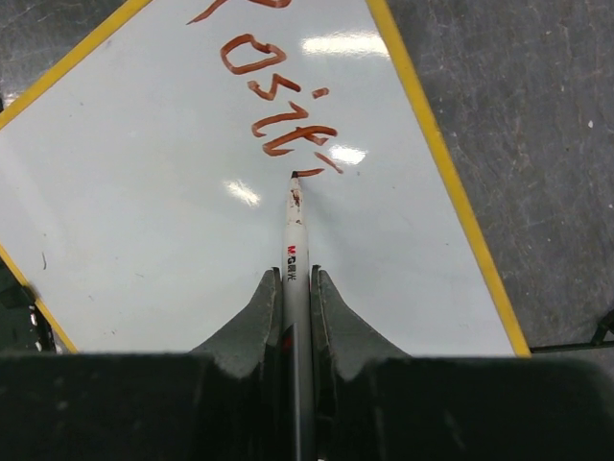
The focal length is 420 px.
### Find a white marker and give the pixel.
(295, 226)

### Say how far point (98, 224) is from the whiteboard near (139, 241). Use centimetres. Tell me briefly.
Somewhere around 2.7 centimeters.

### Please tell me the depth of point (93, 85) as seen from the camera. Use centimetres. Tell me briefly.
The depth is 19.7 centimeters.

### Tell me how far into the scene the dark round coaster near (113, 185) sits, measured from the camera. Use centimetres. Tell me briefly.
I don't see any dark round coaster in this image.

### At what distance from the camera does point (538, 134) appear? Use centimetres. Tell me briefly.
Approximately 43.3 centimeters.

